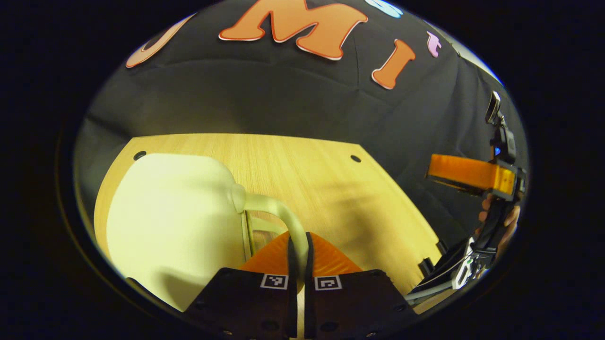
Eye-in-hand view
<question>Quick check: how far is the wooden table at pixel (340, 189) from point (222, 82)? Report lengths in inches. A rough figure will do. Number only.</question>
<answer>21</answer>
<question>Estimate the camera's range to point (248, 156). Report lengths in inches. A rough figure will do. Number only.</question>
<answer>19</answer>
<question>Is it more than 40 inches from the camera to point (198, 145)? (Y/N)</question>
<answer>N</answer>
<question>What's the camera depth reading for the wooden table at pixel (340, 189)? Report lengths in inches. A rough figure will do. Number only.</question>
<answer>19</answer>
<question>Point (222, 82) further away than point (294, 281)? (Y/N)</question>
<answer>Y</answer>
